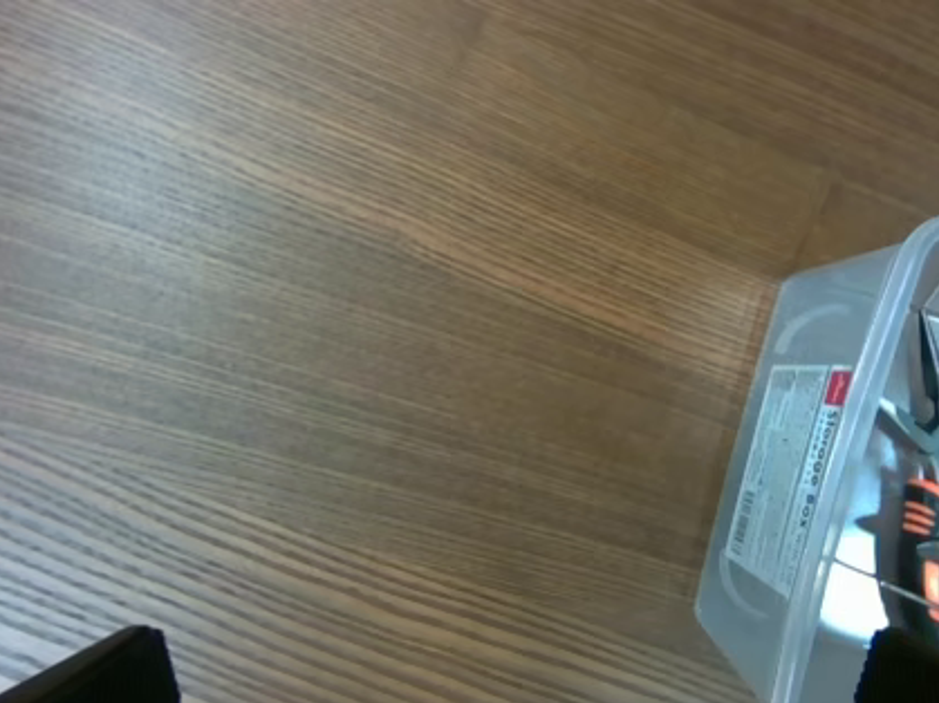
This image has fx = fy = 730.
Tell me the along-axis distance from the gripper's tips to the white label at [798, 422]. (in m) 0.162 meters
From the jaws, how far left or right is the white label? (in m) right 0.099 meters
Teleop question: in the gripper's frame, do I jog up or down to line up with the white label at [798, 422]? down
